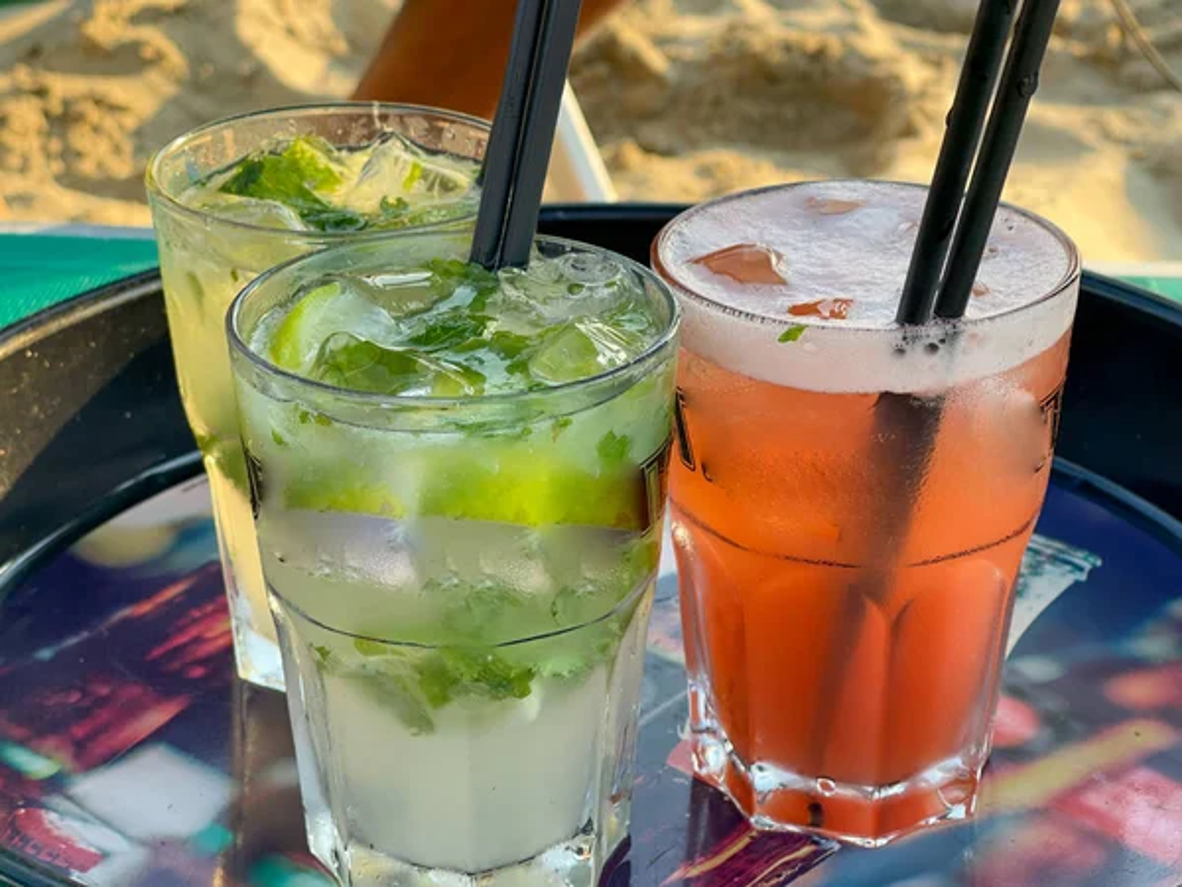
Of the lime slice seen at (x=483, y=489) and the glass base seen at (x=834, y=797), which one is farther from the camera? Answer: the glass base
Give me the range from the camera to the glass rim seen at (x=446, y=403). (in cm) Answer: 41.5 centimetres
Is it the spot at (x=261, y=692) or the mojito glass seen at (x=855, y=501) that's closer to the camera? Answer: the mojito glass seen at (x=855, y=501)
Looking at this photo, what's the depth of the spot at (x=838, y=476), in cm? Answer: 45.7 centimetres
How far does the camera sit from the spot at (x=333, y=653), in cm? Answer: 45.5 centimetres
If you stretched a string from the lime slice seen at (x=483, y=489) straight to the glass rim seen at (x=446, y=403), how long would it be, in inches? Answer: 0.8 inches
